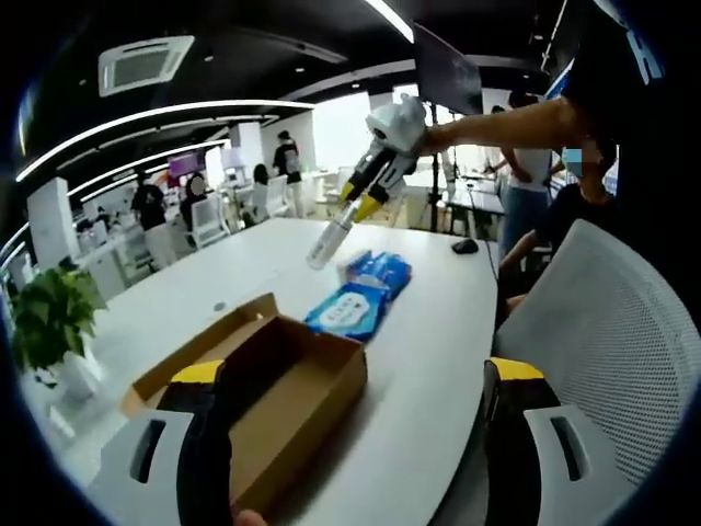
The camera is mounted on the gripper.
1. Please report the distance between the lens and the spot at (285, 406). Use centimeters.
27.8 cm
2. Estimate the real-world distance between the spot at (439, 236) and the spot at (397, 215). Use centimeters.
265.9 cm
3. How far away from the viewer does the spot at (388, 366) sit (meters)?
0.344 m
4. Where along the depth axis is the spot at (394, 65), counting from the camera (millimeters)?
3023 mm
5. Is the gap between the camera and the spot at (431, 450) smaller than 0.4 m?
Yes
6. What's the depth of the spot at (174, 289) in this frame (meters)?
0.602 m
